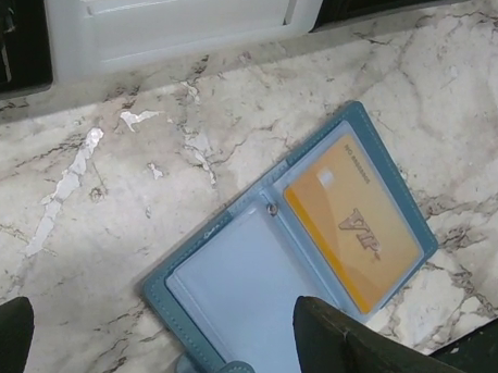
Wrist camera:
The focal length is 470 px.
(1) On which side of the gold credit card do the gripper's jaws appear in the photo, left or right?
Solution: Left.
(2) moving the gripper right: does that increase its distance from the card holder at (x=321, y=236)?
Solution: No.
